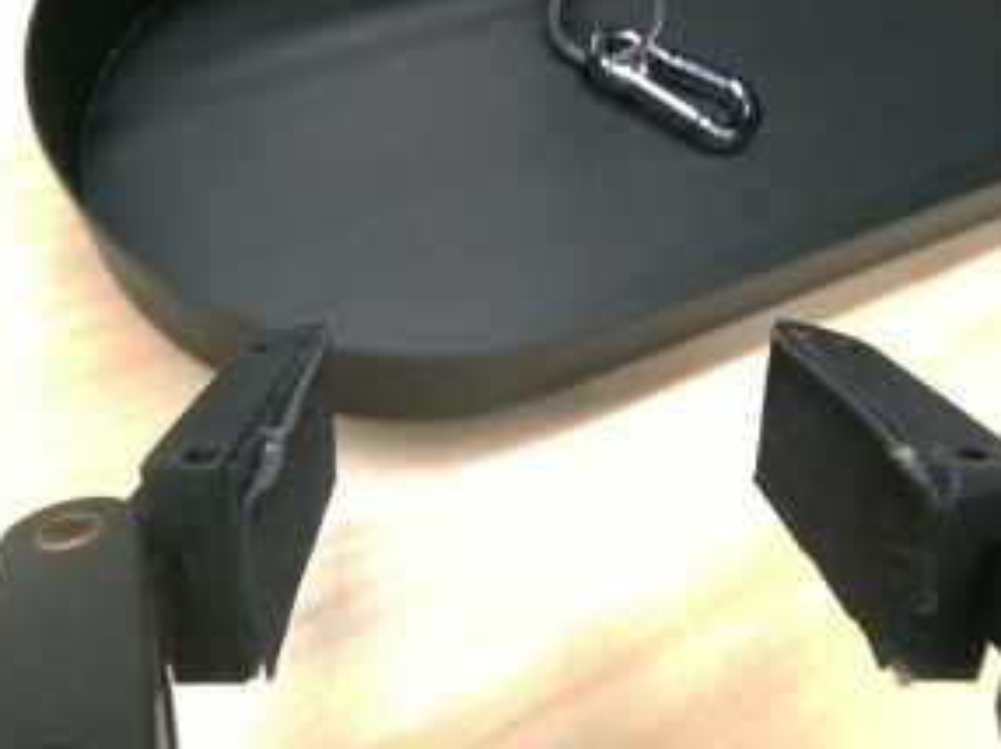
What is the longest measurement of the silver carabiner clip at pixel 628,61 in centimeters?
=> Approximately 4.8 cm.
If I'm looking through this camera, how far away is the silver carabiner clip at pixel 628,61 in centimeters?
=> Approximately 19.9 cm.
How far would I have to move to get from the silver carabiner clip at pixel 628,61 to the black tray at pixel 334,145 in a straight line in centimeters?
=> Approximately 8.0 cm.
